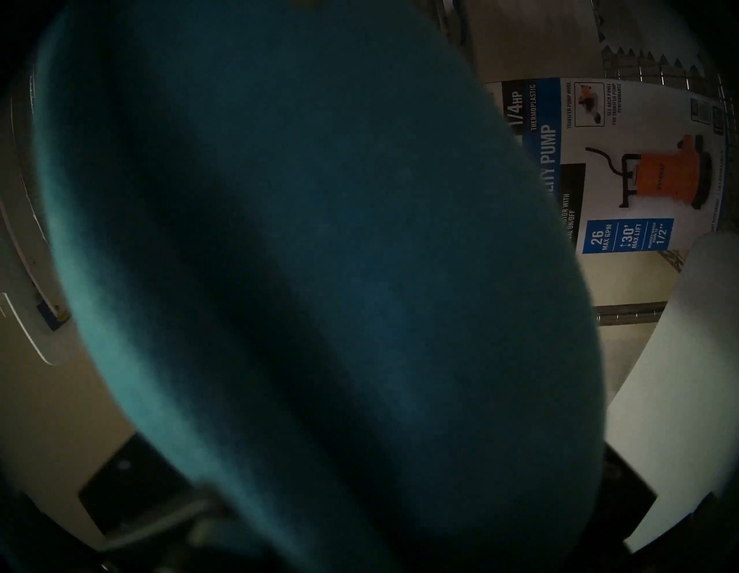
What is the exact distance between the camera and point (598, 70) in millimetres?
211

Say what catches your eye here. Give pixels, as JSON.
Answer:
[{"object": "pump box", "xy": [640, 160]}]

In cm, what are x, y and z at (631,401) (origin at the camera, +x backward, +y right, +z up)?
(-24.2, 27.9, -12.4)

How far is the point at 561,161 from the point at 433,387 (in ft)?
1.06

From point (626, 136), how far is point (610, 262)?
0.15 meters

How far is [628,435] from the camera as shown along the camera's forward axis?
0.24 m

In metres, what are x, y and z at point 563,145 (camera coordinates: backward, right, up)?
(-0.260, 0.202, 0.142)

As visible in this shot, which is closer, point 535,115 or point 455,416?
point 455,416

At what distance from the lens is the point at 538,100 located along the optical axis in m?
0.24

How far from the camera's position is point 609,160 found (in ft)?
0.83

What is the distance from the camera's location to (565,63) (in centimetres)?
22.1

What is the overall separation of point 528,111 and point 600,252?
0.19m

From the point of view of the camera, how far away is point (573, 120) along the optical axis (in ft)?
0.80

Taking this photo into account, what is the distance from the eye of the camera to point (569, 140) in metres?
0.26

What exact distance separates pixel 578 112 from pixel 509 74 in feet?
0.26

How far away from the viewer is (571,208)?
0.957ft

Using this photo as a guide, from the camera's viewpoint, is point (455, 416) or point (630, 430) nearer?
point (455, 416)
